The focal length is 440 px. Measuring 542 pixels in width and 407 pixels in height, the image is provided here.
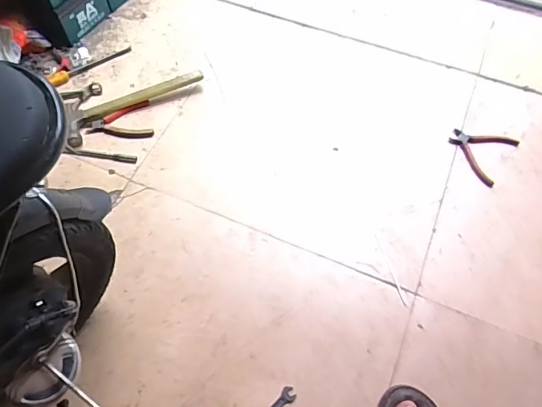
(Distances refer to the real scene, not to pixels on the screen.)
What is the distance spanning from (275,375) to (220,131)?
0.511m

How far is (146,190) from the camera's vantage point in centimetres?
88.6

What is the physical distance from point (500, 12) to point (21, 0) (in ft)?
3.932

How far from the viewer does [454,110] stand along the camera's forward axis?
38.50 inches

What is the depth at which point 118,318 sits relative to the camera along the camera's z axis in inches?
29.61

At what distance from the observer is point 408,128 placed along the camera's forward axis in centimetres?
96.4

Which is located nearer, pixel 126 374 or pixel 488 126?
pixel 126 374

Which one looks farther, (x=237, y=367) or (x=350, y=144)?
(x=350, y=144)

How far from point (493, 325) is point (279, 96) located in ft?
2.074

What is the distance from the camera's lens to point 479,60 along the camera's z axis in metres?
1.092

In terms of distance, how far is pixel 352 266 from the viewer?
2.624 feet

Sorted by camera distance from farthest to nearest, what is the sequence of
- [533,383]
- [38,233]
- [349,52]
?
[349,52] → [533,383] → [38,233]

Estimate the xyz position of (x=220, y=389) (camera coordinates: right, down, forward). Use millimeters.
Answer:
(-81, 300, 705)

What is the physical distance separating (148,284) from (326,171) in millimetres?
417

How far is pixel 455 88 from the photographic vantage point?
1.017 m

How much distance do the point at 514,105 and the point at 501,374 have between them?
60.9 centimetres

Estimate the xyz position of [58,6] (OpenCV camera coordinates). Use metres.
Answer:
(-0.494, -0.457, 1.015)

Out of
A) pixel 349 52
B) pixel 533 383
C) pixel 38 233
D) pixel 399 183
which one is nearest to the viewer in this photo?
pixel 38 233

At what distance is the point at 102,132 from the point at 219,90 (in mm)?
275

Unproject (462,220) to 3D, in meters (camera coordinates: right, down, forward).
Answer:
(0.370, 0.034, 0.844)

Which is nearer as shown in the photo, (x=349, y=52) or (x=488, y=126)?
(x=488, y=126)

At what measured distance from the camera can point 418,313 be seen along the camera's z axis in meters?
0.762

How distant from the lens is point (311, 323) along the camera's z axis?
2.465ft
